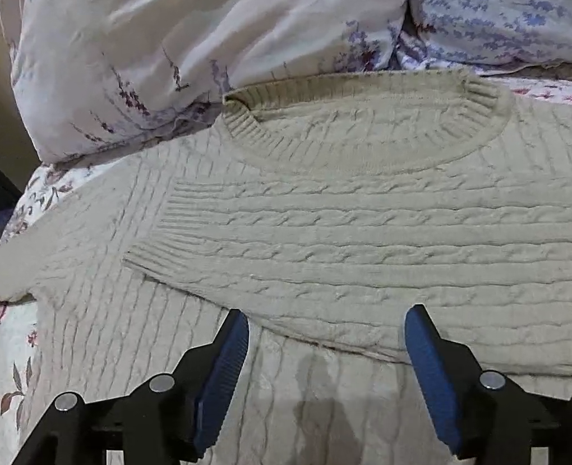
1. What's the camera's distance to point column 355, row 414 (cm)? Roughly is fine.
Roughly 13 centimeters.
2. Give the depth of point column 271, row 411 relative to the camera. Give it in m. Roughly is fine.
It's roughly 0.14 meters from the lens.
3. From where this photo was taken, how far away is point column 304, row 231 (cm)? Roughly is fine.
Estimated at 19 centimeters.
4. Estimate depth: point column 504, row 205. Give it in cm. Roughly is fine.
Close to 15 centimeters.
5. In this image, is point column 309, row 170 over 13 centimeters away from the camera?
Yes.
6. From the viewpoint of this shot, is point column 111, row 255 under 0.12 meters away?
No.
